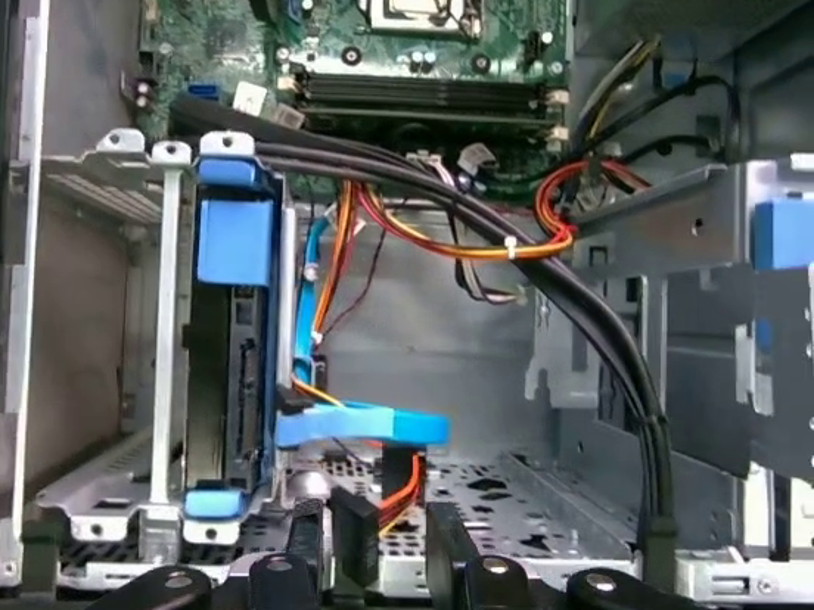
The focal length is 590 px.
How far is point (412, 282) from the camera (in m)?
0.344
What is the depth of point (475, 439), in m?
0.342
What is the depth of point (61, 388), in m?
0.243
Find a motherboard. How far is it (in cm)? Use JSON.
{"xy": [403, 43], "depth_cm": 33.2}
